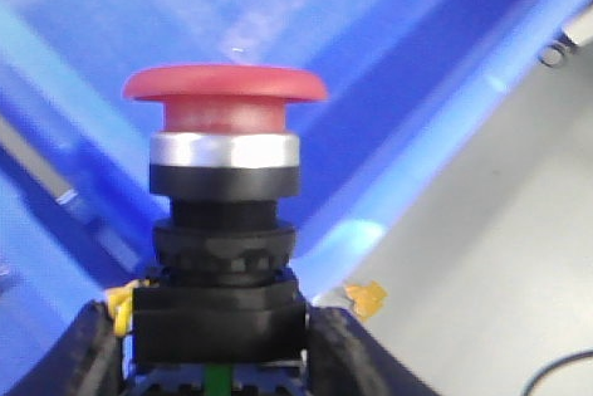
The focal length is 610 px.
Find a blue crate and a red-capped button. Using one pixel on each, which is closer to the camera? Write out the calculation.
Blue crate: at (418, 28), depth ≈ 48.9 cm
Red-capped button: at (209, 98), depth ≈ 10.6 cm
Comparison: 10.6 < 48.9
Closer to the camera: red-capped button
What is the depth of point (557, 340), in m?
1.26
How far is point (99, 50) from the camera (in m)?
0.42
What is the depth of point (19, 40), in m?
0.23
